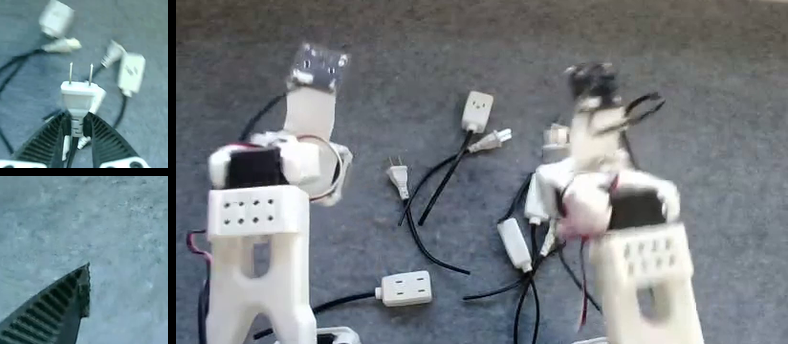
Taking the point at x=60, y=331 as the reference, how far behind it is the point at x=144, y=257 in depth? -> 0.120 metres.
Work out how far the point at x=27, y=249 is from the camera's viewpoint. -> 0.241 metres.
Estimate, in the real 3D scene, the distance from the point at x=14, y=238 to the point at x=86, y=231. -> 0.054 metres.
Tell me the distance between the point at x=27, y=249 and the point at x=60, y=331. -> 0.148 metres.
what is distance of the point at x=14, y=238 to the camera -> 0.242 metres.
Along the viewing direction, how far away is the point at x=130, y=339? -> 0.231 metres.
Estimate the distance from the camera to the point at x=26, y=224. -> 0.238 metres.
